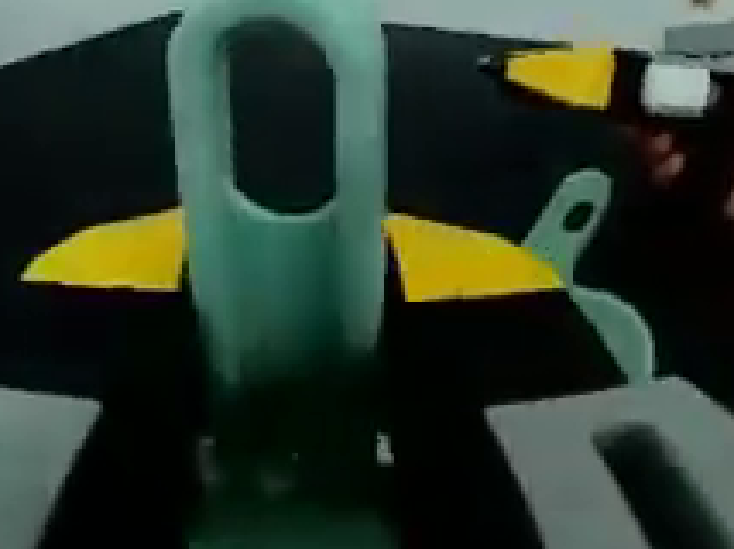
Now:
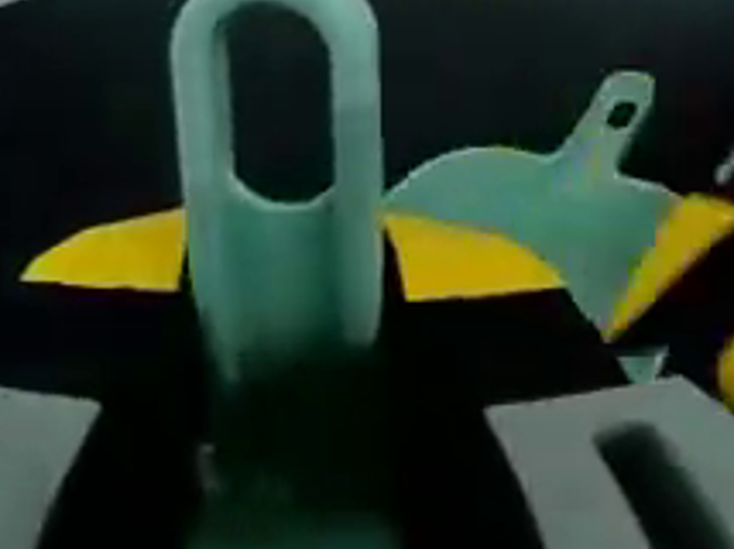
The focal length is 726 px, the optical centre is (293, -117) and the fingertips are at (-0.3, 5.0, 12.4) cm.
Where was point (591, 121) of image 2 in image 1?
[549, 222]
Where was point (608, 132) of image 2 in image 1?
[565, 235]
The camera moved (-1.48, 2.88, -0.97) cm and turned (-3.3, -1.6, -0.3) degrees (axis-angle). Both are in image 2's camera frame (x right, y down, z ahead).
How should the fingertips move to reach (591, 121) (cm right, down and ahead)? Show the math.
In image 1: (549, 222)
Lens distortion: too large to triangulate
Depth by eye ≈ 33.0 cm
Right of the camera ≈ 15.0 cm
Down from the camera ≈ 12.0 cm
Offset = (right, down, depth) - fingertips = (15.0, 12.0, 33.0) - (-0.3, 5.0, 12.4) = (15.3, 7.0, 20.6) cm
Between the fingers? no
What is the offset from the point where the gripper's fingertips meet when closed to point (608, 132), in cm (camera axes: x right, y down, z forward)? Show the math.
In image 1: (565, 235)
Lens distortion: too large to triangulate
Depth by eye ≈ 31.6 cm
Right of the camera ≈ 15.4 cm
Down from the camera ≈ 12.1 cm
Offset = (right, down, depth) - fingertips = (15.4, 12.1, 31.6) - (-0.3, 5.0, 12.4) = (15.7, 7.1, 19.2) cm
Between the fingers? no
